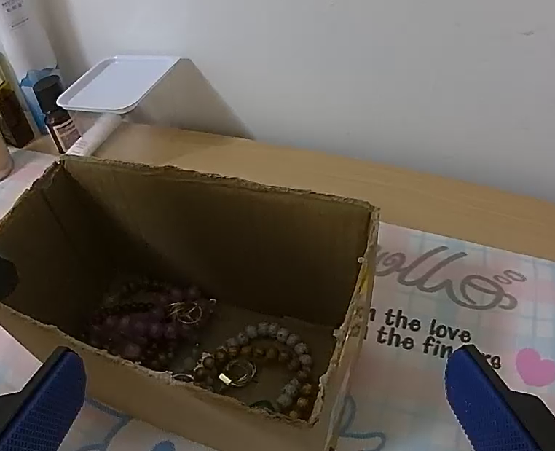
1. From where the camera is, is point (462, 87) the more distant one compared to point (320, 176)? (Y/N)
N
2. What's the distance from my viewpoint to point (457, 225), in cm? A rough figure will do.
33
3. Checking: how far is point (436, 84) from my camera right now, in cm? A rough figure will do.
33
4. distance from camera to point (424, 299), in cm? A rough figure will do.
28
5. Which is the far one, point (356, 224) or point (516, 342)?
point (516, 342)
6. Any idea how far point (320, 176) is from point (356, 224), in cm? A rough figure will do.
20
